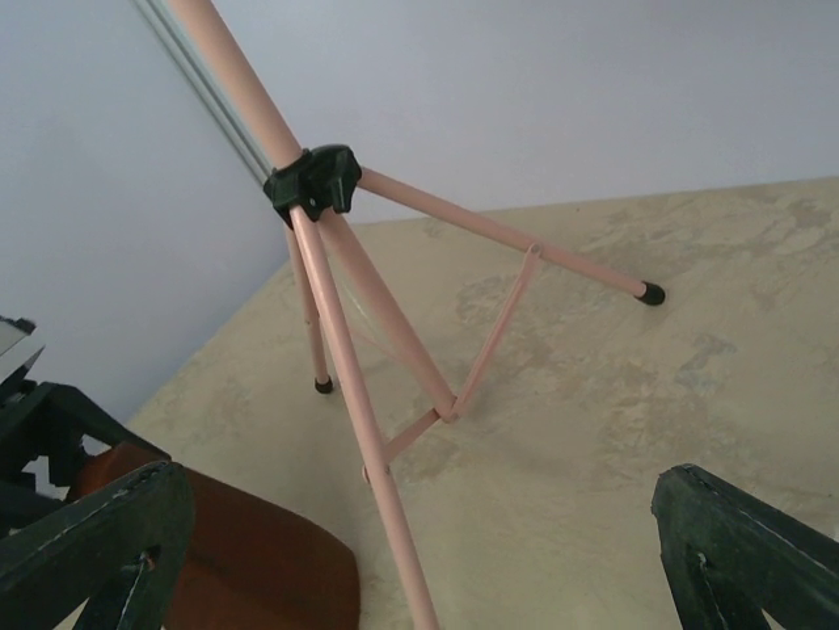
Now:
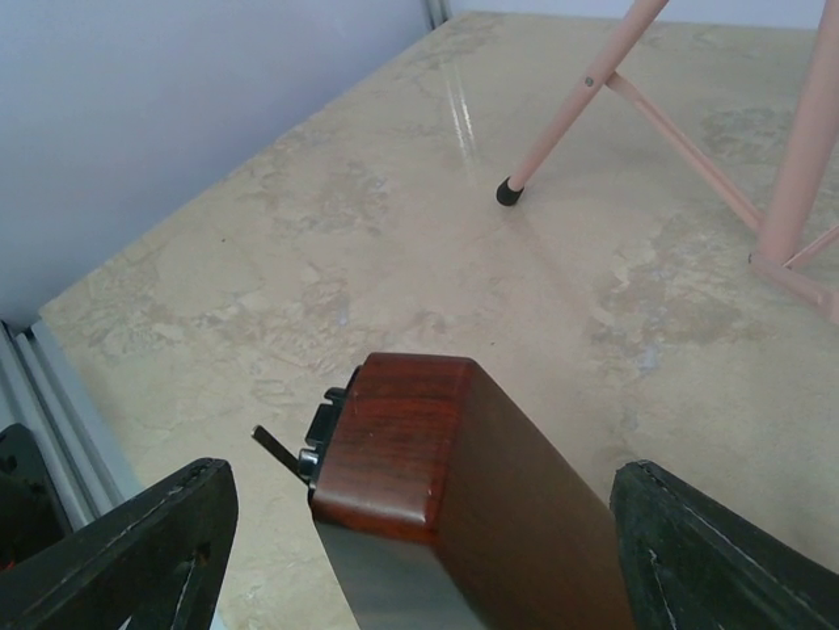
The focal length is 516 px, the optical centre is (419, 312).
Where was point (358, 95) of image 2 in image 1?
[241, 317]
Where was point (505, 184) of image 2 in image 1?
[316, 380]
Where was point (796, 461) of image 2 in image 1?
[473, 554]
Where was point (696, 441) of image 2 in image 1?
[418, 555]
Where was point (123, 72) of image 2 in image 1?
[46, 354]
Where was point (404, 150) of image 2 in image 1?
[265, 360]
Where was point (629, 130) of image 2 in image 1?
[411, 312]
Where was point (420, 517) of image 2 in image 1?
moved
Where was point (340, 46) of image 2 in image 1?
[224, 281]
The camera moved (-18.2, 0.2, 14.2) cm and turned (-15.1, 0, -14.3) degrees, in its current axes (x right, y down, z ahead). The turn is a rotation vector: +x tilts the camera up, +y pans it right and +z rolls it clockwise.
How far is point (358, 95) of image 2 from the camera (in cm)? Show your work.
Match in image 1: (241, 317)
Lens distortion: small
With the camera's turn undone = (241, 317) rotated by (15.1, 0, 14.3) degrees = (255, 132)
Disparity in x = 255 - 358 = -103 px
Pixels from centre = 255 - 419 = -164 px
Depth = (focal length * move right - pixels from centre * move ahead) / disparity = (516 * (-18.2) - (-164) * 14.2) / (-103) = (-9391.2 - (-2328.8)) / (-103) = -7062.4 / (-103) = 68.6 cm
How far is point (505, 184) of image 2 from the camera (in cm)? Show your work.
Match in image 1: (316, 380)
Lens distortion: small
With the camera's turn undone = (316, 380) rotated by (15.1, 0, 14.3) degrees = (319, 217)
Disparity in x = 319 - 505 = -186 px
Pixels from centre = 319 - 419 = -100 px
Depth = (focal length * move right - pixels from centre * move ahead) / disparity = (516 * (-18.2) - (-100) * 14.2) / (-186) = (-9391.2 - (-1420)) / (-186) = -7971.2 / (-186) = 42.9 cm
